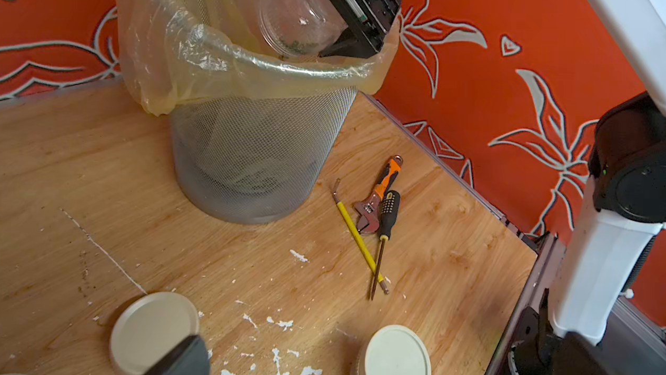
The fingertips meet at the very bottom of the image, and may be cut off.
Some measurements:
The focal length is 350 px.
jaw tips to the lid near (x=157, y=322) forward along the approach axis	8.0 inches.
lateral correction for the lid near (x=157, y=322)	Left.
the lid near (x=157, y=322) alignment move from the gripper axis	Left: 9.5 inches, down: 9.5 inches.
